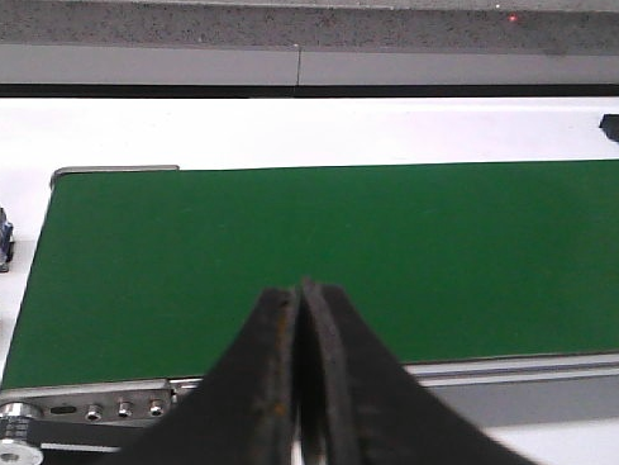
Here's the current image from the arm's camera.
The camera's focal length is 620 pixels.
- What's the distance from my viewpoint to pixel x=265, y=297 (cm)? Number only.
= 11
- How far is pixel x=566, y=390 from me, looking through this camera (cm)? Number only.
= 39
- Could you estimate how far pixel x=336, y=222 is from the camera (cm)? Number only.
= 38
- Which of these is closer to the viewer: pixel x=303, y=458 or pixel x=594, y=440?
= pixel x=303, y=458
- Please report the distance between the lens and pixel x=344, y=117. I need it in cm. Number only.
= 57
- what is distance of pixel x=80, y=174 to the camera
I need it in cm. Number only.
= 39
